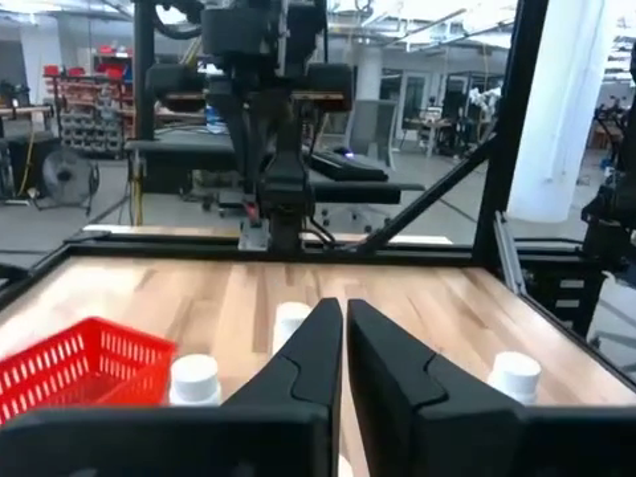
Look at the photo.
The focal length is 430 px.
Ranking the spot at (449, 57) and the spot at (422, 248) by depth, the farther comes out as the spot at (449, 57).
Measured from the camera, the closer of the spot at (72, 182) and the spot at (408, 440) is the spot at (408, 440).
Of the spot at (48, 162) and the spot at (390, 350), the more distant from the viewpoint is the spot at (48, 162).
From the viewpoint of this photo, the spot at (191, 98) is 410 mm away.
